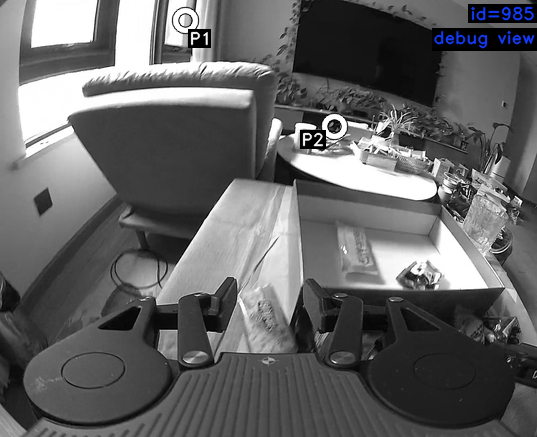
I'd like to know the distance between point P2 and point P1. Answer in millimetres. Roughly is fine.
around 1769 millimetres
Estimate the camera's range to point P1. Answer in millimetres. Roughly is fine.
around 1632 millimetres
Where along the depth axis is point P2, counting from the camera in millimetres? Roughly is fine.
around 2243 millimetres
